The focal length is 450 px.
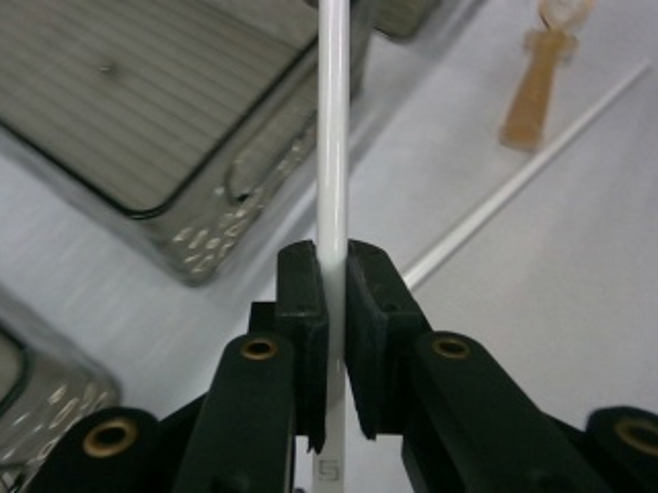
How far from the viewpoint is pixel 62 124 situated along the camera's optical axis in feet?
0.765

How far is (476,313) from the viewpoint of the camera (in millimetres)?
207

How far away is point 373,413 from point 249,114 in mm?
110

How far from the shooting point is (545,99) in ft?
0.795

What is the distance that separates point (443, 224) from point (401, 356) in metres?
0.158

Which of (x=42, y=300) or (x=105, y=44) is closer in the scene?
(x=42, y=300)

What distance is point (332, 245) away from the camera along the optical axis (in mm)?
103

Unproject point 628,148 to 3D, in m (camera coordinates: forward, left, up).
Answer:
(0.246, -0.156, 0.051)

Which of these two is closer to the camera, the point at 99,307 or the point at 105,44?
the point at 99,307

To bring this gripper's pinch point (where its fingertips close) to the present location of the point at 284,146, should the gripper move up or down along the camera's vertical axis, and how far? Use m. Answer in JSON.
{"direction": "up", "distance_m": 0.052}

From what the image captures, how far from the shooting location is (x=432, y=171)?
0.770ft

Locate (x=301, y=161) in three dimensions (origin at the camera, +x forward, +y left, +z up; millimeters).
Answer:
(230, 15, 44)

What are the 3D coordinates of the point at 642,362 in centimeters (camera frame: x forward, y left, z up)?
(20.2, -13.4, -5.0)

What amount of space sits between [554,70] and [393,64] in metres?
0.088

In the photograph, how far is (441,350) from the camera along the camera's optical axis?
0.230ft

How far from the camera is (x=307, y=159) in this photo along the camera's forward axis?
0.765 ft

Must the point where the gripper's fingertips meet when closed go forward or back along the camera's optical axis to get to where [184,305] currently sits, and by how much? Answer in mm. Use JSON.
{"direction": "forward", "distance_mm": 86}

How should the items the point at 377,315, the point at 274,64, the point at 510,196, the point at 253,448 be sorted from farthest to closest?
the point at 274,64 → the point at 510,196 → the point at 377,315 → the point at 253,448

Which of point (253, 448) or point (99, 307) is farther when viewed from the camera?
point (99, 307)

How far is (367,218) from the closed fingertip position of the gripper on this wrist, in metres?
0.112

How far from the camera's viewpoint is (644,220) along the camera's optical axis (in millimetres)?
230

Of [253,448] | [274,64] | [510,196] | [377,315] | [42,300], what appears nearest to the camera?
[253,448]

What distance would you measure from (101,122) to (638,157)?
11.25 inches

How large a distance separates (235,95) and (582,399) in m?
0.223

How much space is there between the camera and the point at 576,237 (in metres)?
0.224

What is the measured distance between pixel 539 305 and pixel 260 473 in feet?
0.631

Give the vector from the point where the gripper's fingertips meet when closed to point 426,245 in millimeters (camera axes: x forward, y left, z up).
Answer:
(105, -46, 8)
